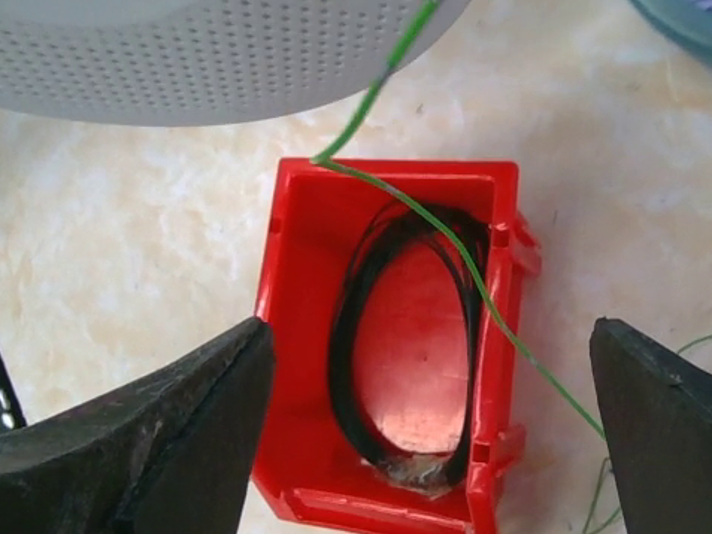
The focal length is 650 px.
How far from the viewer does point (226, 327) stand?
0.417 m

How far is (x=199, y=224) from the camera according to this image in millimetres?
440

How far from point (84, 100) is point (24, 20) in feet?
0.131

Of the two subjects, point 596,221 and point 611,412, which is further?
point 596,221

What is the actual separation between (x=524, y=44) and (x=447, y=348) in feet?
0.593

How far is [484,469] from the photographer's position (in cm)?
25.8

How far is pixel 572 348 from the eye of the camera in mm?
323

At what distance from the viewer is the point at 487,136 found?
1.187 ft

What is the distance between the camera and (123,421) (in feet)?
0.301

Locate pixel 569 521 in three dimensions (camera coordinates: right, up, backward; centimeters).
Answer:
(10.6, -12.6, -31.1)

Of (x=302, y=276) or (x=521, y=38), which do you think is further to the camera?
(x=521, y=38)

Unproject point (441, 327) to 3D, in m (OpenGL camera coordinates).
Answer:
(0.047, -0.033, -0.352)

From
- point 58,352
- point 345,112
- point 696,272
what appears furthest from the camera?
point 58,352

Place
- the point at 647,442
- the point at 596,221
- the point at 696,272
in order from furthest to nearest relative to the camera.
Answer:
the point at 596,221
the point at 696,272
the point at 647,442

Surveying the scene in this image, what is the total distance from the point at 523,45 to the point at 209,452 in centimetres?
31.9

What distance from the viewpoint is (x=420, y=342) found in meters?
0.356

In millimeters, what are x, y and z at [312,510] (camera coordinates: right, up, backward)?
(-20, -119, -326)

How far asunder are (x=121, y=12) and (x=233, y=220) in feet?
0.880

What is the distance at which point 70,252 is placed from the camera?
0.483 meters

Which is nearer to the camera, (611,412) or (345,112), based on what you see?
(611,412)

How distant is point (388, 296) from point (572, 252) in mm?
105

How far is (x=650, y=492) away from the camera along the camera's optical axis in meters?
0.104

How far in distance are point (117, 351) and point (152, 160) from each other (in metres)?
0.130
